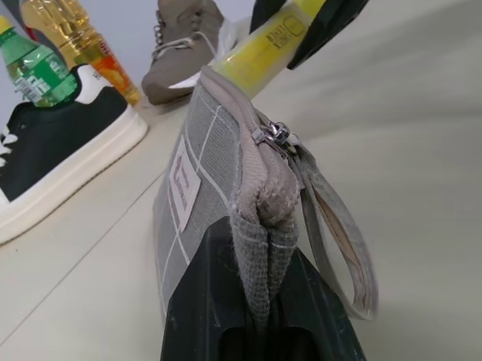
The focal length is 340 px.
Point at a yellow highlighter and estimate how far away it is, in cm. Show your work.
Position in the image: (264, 54)
Edge pixels: (265, 23), (294, 54)
Span in the image = sqrt((294 - 265)^2 + (54 - 23)^2) = 42 px
Real span ≈ 2.4 cm
Distance = focal length * real span / span in the image = 340 * 2.4 / 42 = 19.4 cm
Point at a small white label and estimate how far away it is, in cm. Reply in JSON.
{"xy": [185, 180], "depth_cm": 15.0}
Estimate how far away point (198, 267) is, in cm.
6.9
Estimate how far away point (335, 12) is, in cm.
16.5
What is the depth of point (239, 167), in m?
0.076
